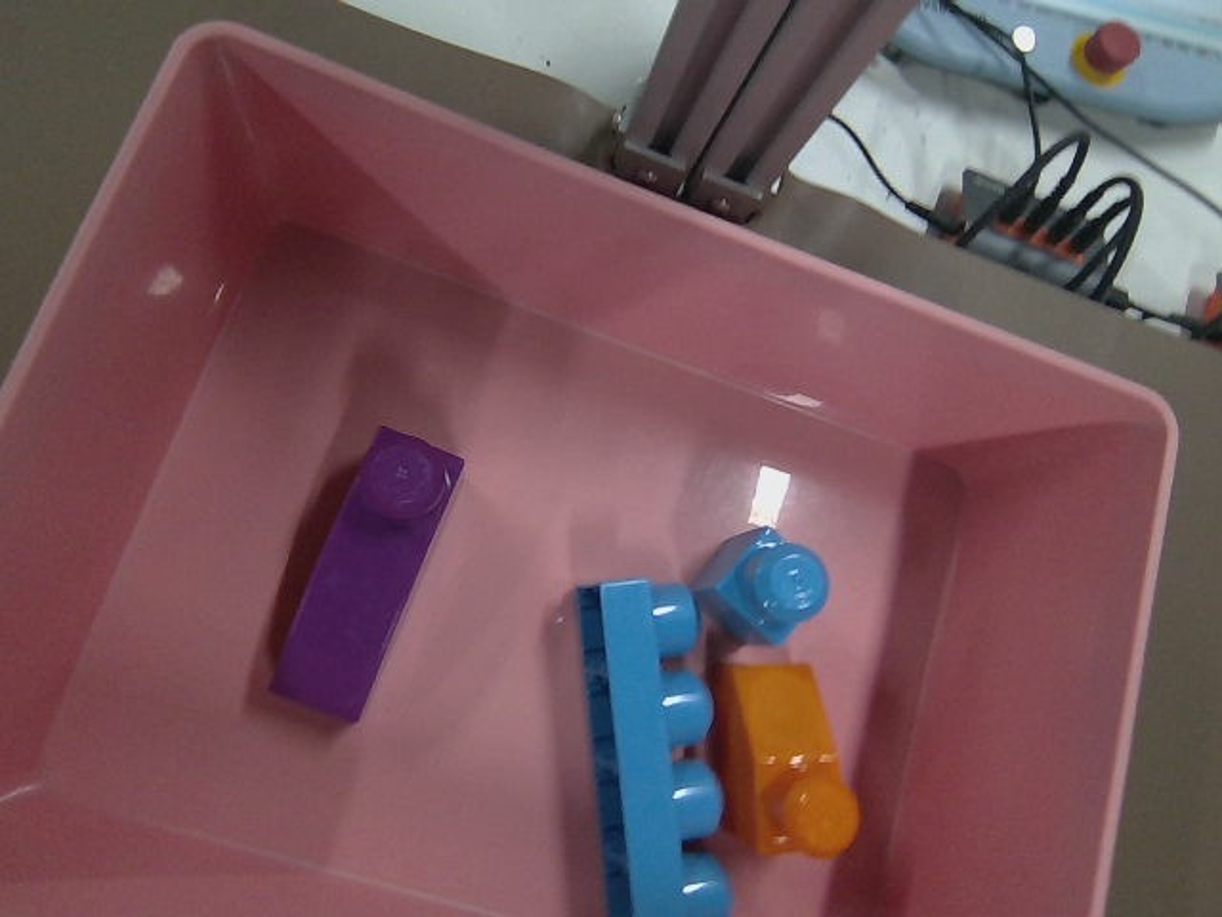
As the camera sees it, on which side, left or right, is the orange block at pixel (791, 801) free to be touched without a sideways swipe also catching the purple block at pixel (392, 511)?

Right.

If a robot misplaced the orange block at pixel (791, 801) onto the purple block at pixel (392, 511)'s location, which direction in the image fixes it, left or right?

Right.

If this photo were rotated 180 degrees, which would then sit nearer the bottom edge, the purple block at pixel (392, 511) or the orange block at pixel (791, 801)?

The purple block.

